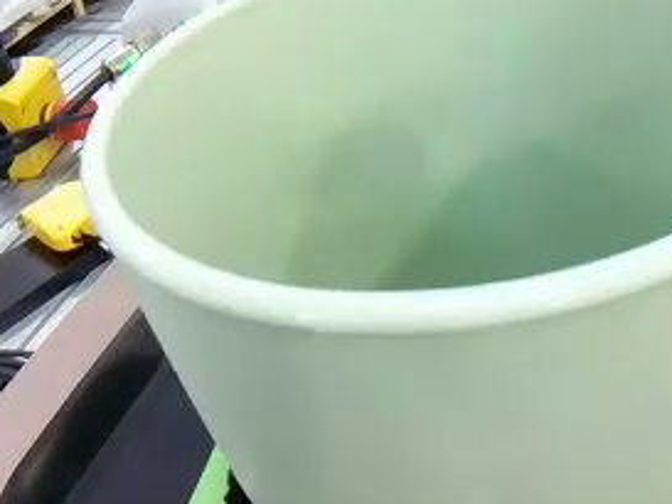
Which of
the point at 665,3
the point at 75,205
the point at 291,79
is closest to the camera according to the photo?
the point at 665,3

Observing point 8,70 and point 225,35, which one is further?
point 8,70

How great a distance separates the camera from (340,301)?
6.7 cm

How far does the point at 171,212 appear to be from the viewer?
0.113 metres

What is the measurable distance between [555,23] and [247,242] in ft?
0.183

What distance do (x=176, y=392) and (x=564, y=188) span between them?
0.596ft

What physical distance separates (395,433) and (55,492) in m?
0.216

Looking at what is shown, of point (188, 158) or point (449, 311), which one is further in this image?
point (188, 158)

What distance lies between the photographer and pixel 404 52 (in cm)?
13.6

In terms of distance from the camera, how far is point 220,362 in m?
0.078

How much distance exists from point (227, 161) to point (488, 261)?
0.055 meters

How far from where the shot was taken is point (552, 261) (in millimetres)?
152

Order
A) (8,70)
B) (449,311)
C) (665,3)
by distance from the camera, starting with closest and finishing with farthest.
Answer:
(449,311)
(665,3)
(8,70)

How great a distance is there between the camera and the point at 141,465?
10.48 inches

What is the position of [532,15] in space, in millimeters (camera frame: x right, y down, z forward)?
(29, -36, 128)

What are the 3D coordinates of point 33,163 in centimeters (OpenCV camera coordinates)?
(-25.6, -7.0, 72.0)

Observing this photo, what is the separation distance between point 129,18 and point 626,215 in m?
0.686

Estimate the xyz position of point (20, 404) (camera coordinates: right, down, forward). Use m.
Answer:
(-0.113, 0.054, 0.303)

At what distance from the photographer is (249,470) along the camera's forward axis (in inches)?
3.72

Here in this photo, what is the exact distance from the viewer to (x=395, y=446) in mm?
74

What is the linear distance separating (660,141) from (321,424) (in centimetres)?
7.3

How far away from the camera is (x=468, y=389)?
0.221ft

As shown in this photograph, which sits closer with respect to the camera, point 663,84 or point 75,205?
point 663,84
